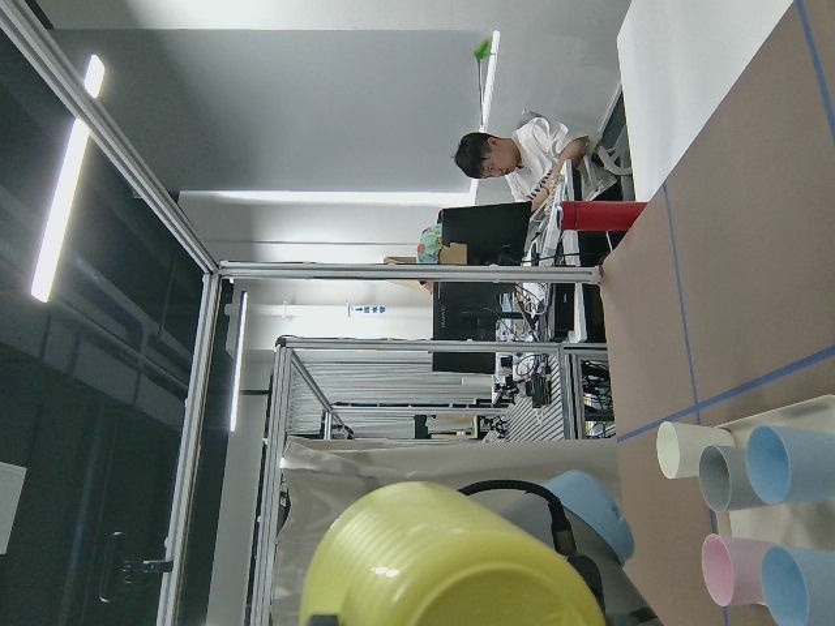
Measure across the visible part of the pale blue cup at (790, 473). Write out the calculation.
Real span ≈ 6.8 cm
Edge pixels: (790, 428), (790, 501)
Span in the image = 501 − 428 = 73 px
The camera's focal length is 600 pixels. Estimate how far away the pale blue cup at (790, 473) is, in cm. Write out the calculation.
Distance = focal length × real span ÷ span in the image = 600 × 6.8 ÷ 73 = 55.9 cm
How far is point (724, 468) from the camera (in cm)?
69.4
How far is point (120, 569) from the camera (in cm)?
117.9
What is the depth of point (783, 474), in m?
0.590
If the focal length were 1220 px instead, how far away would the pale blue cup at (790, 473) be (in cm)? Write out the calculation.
Distance = focal length × real span ÷ span in the image = 1220 × 6.8 ÷ 73 = 113.6 cm
